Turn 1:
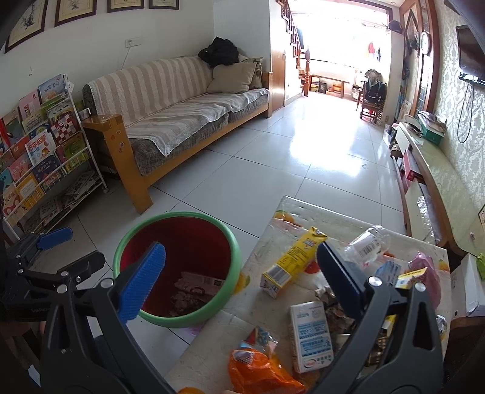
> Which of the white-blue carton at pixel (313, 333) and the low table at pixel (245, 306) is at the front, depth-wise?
the white-blue carton
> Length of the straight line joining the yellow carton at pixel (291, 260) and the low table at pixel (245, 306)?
105 millimetres
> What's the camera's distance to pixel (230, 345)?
207 millimetres
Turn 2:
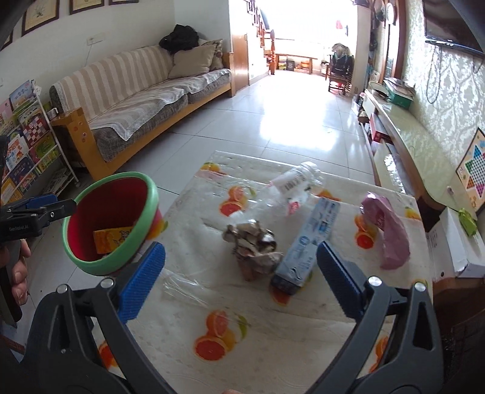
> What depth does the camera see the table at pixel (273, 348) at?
163 millimetres
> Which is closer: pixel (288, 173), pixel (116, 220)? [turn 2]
pixel (288, 173)
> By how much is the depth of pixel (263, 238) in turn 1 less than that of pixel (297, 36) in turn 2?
2626 millimetres
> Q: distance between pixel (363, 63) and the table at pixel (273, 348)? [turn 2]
3261 millimetres
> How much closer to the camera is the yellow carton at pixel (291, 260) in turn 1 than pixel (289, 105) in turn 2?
1629 millimetres
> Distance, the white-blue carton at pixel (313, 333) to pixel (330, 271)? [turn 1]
188 millimetres
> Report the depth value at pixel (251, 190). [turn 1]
1152 millimetres
